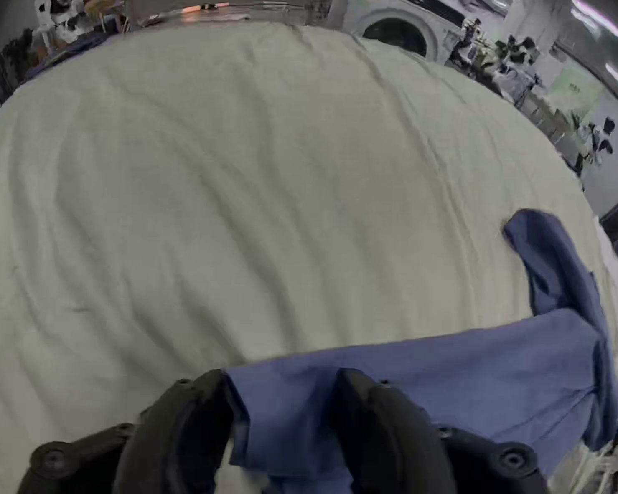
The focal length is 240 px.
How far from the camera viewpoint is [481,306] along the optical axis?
142mm

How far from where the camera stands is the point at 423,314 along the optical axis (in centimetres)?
13.0

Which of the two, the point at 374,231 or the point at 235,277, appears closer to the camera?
the point at 235,277

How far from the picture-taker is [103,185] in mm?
118

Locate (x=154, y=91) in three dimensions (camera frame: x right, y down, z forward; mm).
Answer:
(-153, -168, 179)

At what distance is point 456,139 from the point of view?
0.244 metres

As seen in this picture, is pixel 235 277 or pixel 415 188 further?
pixel 415 188

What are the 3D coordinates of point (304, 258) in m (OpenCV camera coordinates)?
(-0.002, 0.006, 0.127)

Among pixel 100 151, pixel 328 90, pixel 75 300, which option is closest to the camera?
pixel 75 300

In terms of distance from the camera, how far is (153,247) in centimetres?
10.9

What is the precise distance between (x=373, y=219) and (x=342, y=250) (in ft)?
0.113

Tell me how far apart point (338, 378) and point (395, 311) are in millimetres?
49

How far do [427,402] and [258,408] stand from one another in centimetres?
11.3

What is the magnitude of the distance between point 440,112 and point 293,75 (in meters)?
0.206

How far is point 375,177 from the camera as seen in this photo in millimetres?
170

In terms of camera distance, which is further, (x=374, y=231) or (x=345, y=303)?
(x=374, y=231)

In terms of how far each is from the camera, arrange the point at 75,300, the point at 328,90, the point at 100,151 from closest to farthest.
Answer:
the point at 75,300 < the point at 100,151 < the point at 328,90

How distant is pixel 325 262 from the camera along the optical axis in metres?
0.129

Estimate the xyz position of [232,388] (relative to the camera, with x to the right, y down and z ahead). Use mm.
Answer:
(-37, 70, 99)

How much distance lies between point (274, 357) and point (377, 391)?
52 millimetres

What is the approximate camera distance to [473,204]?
0.619 ft

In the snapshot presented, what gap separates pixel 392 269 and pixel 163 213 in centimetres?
13.8

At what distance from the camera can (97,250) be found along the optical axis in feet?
0.324
